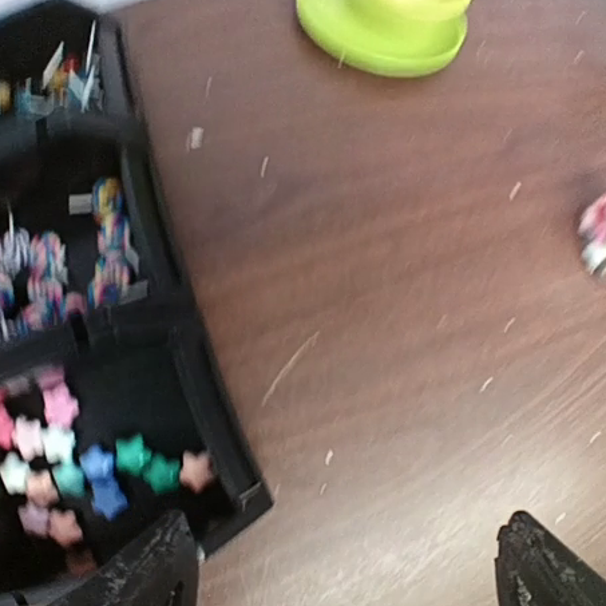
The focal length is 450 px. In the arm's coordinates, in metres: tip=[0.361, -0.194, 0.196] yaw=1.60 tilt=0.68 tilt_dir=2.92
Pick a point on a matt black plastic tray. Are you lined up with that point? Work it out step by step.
Matt black plastic tray: at (141, 376)
Going straight down, the gripper lands at: (287, 456)
Gap right in the image ≈ -0.093 m
Gap up in the image ≈ 0.047 m
Image right, in the arm's axes = (cos(yaw), sin(yaw)) = (cos(1.60), sin(1.60)) = (-0.029, 1.000)
Image up, in the arm's axes = (-sin(yaw), cos(yaw)) = (-1.000, -0.029)
Move = gap right * image right + gap up * image up = -0.093 * (-0.029, 1.000) + 0.047 * (-1.000, -0.029) = (-0.044, -0.094) m
Target = tip + move = (0.361, -0.194) + (-0.044, -0.094) = (0.317, -0.288) m
Length of the move = sqrt((-0.044)^2 + (-0.094)^2) = 0.104 m
Lined up (within 0.02 m)? 0.104 >= 0.02, so no
